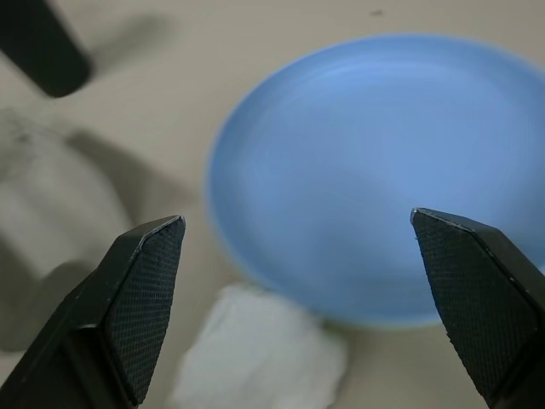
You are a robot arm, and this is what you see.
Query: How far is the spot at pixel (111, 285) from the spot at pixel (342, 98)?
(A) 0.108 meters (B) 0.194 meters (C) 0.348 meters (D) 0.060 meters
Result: (B)
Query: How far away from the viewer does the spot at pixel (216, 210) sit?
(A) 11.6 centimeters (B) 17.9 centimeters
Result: (B)
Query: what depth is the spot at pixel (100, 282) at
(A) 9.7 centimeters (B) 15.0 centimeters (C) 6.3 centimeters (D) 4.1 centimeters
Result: (C)
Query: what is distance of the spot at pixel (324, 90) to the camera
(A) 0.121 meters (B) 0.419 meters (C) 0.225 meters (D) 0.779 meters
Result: (C)
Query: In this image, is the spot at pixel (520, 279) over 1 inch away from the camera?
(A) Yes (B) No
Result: (A)
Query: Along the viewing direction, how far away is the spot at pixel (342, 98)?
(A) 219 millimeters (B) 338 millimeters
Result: (A)
